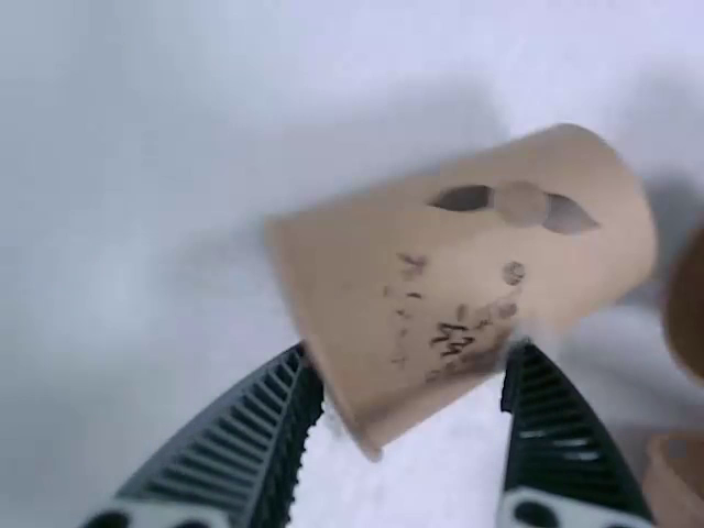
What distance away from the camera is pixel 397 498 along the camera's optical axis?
17.0cm

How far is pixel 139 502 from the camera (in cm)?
8.1

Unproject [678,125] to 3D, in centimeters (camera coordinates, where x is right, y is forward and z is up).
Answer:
(10.5, 15.6, 4.1)

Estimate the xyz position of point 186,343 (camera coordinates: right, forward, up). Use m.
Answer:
(-0.052, 0.167, -0.029)

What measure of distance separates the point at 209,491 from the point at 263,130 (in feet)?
0.34

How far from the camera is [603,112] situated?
0.15 meters

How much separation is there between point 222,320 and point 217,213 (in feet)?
0.12

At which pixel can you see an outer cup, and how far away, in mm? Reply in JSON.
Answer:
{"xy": [462, 276], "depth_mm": 115}

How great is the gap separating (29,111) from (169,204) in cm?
4.9

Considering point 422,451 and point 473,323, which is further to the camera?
point 422,451

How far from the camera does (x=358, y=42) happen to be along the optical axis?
14.9 cm

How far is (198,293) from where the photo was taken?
0.17 m

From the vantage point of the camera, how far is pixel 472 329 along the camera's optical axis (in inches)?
4.58

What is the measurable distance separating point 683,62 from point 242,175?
140mm

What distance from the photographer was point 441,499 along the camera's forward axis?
0.558 feet

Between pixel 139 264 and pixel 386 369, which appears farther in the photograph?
pixel 139 264

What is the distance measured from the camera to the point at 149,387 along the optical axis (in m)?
0.17

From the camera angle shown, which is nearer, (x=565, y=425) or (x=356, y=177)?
(x=565, y=425)
